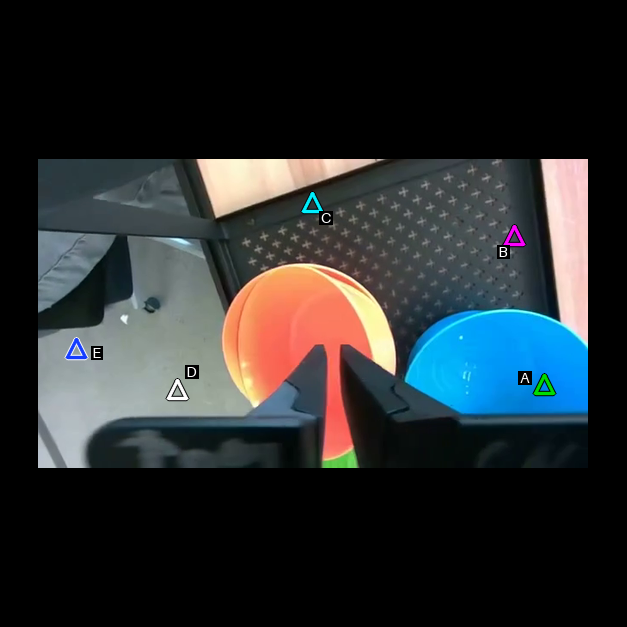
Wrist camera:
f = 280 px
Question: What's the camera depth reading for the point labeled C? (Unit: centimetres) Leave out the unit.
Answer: 21.5

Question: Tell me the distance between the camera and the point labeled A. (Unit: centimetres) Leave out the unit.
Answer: 20.4

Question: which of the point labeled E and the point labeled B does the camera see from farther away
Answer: point labeled E

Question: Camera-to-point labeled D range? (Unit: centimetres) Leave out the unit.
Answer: 127.0

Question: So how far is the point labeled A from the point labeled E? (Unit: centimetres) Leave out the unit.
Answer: 170.6

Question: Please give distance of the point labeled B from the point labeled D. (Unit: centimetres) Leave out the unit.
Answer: 137.7

